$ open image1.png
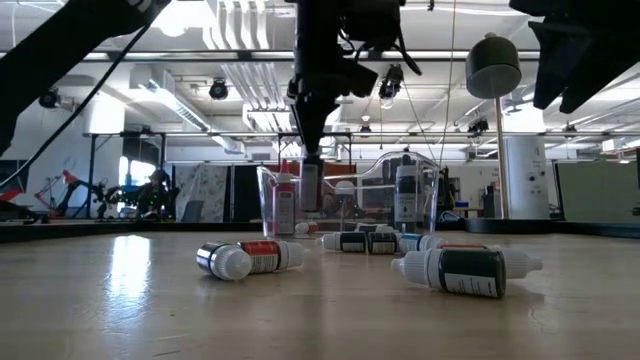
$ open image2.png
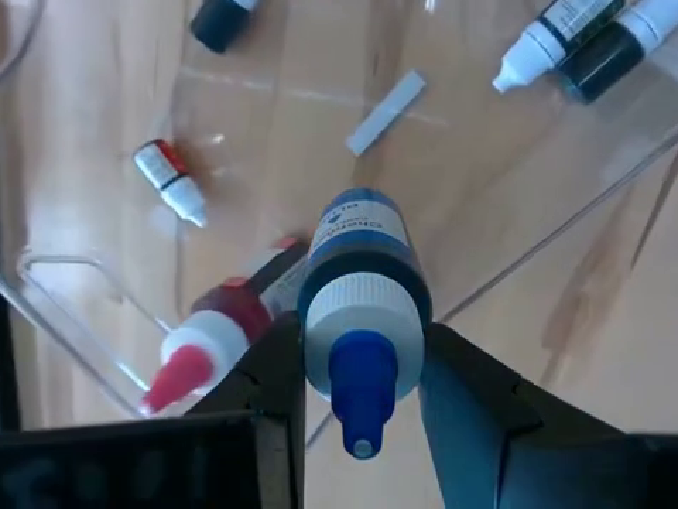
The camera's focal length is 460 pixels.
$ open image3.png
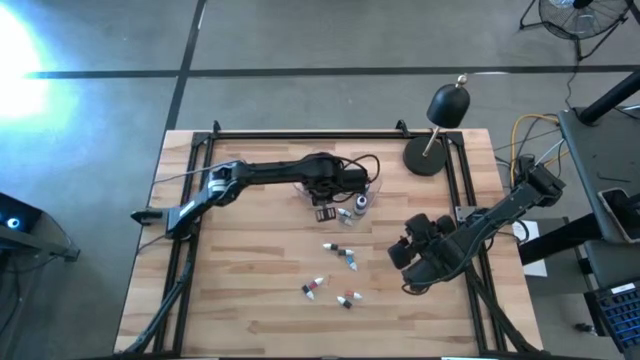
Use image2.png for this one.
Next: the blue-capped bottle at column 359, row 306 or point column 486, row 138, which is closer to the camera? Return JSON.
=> {"result": "blue-capped bottle at column 359, row 306"}
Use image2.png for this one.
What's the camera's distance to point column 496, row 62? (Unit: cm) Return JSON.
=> {"result_cm": 19.2}
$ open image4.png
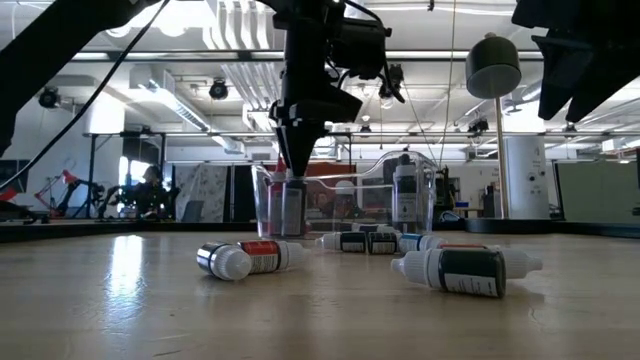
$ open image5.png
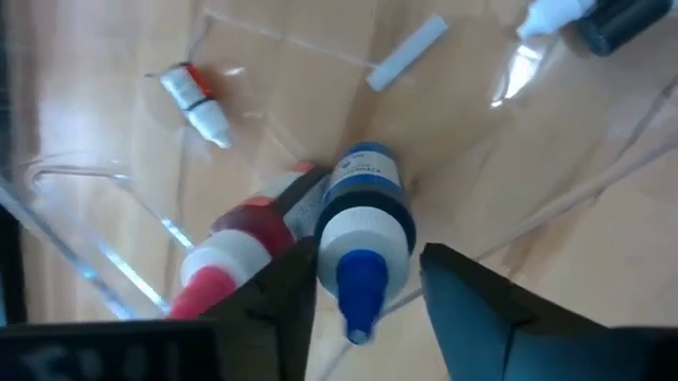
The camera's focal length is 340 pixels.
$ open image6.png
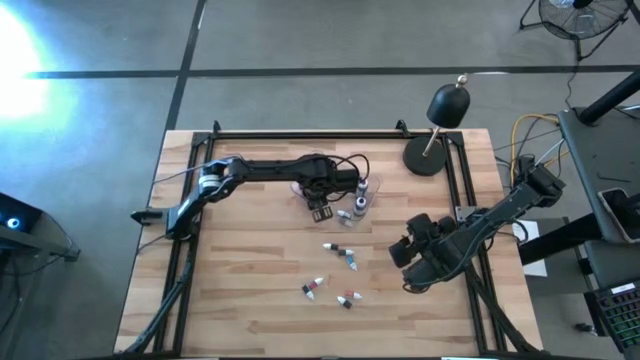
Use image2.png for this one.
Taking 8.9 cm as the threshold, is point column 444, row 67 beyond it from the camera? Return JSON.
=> {"result": true}
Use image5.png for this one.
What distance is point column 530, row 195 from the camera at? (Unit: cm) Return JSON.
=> {"result_cm": 17.8}
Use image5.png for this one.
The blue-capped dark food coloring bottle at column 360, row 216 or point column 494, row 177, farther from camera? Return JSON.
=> {"result": "point column 494, row 177"}
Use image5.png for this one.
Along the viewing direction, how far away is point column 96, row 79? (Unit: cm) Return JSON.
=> {"result_cm": 21.7}
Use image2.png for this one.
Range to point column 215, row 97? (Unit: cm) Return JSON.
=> {"result_cm": 23.1}
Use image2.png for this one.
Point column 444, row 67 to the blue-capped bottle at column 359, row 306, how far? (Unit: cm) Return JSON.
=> {"result_cm": 14.6}
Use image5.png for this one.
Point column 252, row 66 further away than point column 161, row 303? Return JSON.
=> {"result": false}
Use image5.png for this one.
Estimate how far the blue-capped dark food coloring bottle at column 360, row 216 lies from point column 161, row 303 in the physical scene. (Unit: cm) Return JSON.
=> {"result_cm": 24.3}
